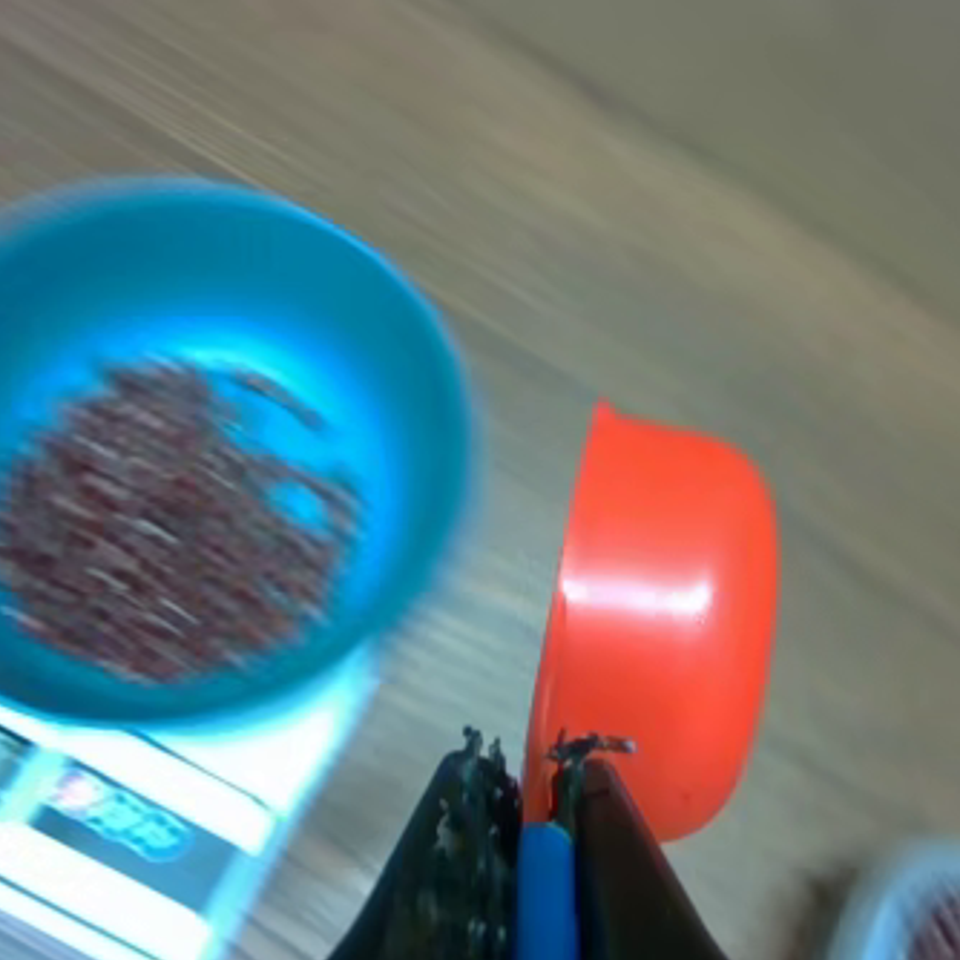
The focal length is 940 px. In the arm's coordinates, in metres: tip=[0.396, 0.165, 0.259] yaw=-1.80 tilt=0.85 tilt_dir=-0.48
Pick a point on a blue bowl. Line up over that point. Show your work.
Blue bowl: pixel (171, 268)
Spot straight below the gripper: (353, 827)
Error right in the image ≈ -0.081 m
Error up in the image ≈ 0.173 m
Image right, in the arm's axes = (cos(yaw), sin(yaw)) = (cos(-1.80), sin(-1.80)) = (-0.227, -0.974)
Image up, in the arm's axes = (-sin(yaw), cos(yaw)) = (0.974, -0.227)
Move = error right × image right + error up × image up = -0.081 × (-0.227, -0.974) + 0.173 × (0.974, -0.227) = (0.187, 0.040) m
New position = tip + move = (0.396, 0.165) + (0.187, 0.040) = (0.583, 0.205) m
Length of the move = √(0.187² + 0.040²) = 0.191 m
Lined up before moving (within 0.02 m)? 0.191 ≥ 0.02, so no
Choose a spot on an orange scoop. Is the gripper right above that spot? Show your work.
Orange scoop: pixel (668, 576)
Spot straight below the gripper: (353, 827)
Error right in the image ≈ 0.018 m
Error up in the image ≈ 0.028 m
Image right, in the arm's axes = (cos(yaw), sin(yaw)) = (cos(-1.80), sin(-1.80)) = (-0.227, -0.974)
Image up, in the arm's axes = (-sin(yaw), cos(yaw)) = (0.974, -0.227)
Move = error right × image right + error up × image up = 0.018 × (-0.227, -0.974) + 0.028 × (0.974, -0.227) = (0.023, -0.024) m
New position = tip + move = (0.396, 0.165) + (0.023, -0.024) = (0.419, 0.141) m
Length of the move = √(0.023² + (-0.024)²) = 0.033 m
Lined up (within 0.02 m)? 0.033 ≥ 0.02, so no
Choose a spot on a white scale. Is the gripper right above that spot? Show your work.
White scale: pixel (107, 829)
Spot straight below the gripper: (353, 827)
Error right in the image ≈ -0.079 m
Error up in the image ≈ -0.002 m
Image right, in the arm's axes = (cos(yaw), sin(yaw)) = (cos(-1.80), sin(-1.80)) = (-0.227, -0.974)
Image up, in the arm's axes = (-sin(yaw), cos(yaw)) = (0.974, -0.227)
Move = error right × image right + error up × image up = -0.079 × (-0.227, -0.974) + (-0.002) × (0.974, -0.227) = (0.016, 0.077) m
New position = tip + move = (0.396, 0.165) + (0.016, 0.077) = (0.412, 0.242) m
Length of the move = √(0.016² + 0.077²) = 0.079 m
Lined up (within 0.02 m)? 0.079 ≥ 0.02, so no
